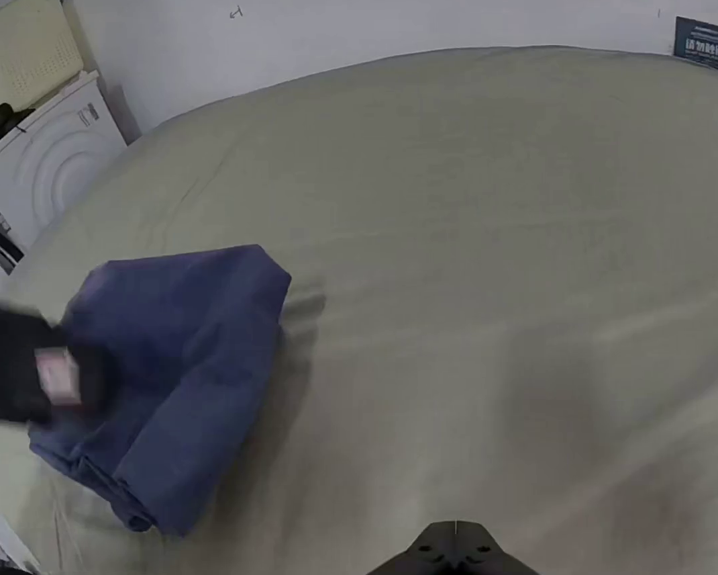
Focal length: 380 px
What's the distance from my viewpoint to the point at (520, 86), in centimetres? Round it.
Around 48 cm.
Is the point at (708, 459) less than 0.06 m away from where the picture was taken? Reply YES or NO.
NO
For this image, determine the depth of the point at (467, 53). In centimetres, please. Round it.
77 cm or so.
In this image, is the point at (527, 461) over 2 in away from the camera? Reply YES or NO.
YES
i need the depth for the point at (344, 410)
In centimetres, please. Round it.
The point at (344, 410) sits about 19 cm away.
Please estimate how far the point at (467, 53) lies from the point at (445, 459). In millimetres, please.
About 895 mm, straight-line.
